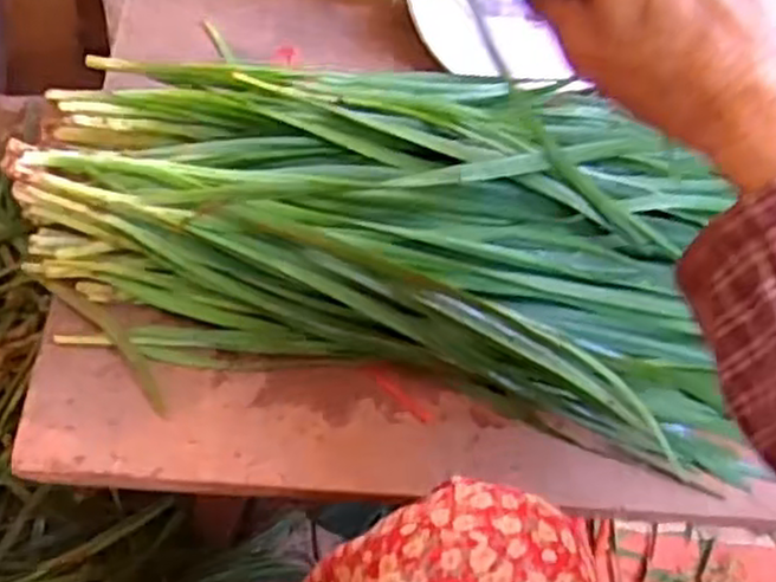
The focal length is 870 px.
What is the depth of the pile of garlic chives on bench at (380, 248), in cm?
48.9
